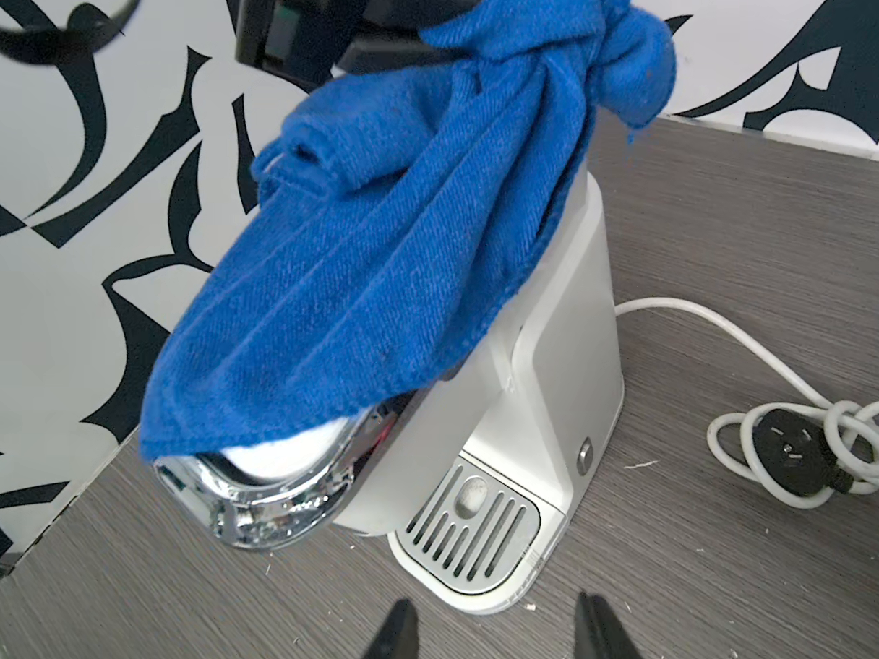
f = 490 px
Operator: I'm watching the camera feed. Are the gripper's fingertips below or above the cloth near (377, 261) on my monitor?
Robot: The gripper's fingertips appear below the cloth near (377, 261) in the photo.
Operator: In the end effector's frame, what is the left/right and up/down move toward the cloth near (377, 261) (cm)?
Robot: Move 3.8 centimetres to the left and 4.5 centimetres up.
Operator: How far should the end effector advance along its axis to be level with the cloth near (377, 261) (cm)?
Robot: Looks like 7.0 centimetres.
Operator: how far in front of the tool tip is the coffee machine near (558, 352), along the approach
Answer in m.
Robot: Around 0.132 metres to go.
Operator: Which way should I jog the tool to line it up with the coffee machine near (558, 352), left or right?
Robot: Looks like right.
